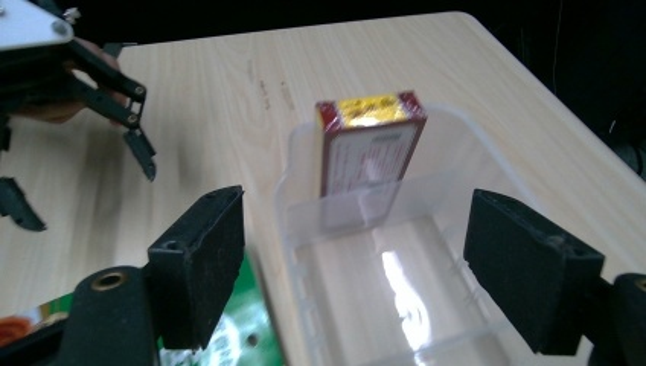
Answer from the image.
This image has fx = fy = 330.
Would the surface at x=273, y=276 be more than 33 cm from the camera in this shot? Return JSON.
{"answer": false}
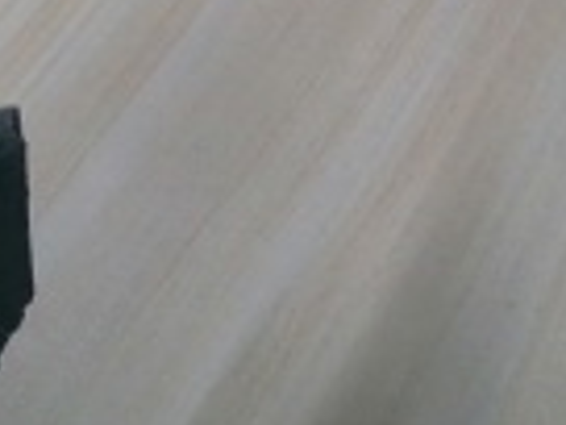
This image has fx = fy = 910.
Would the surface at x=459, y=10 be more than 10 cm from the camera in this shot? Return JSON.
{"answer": true}
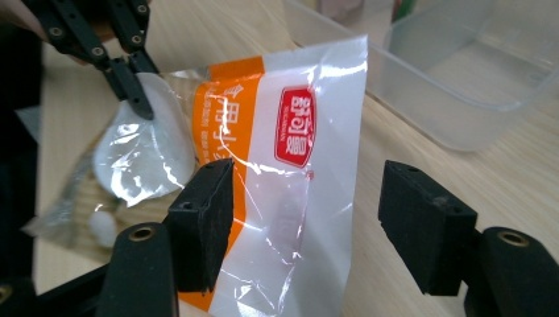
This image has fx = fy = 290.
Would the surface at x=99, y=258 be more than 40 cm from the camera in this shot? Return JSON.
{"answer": false}
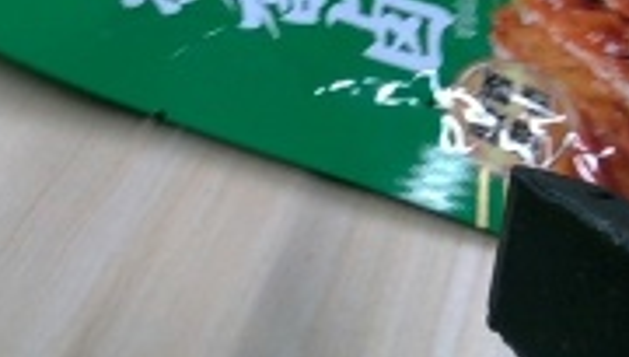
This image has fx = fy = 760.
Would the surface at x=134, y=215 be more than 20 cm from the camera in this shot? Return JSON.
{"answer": false}
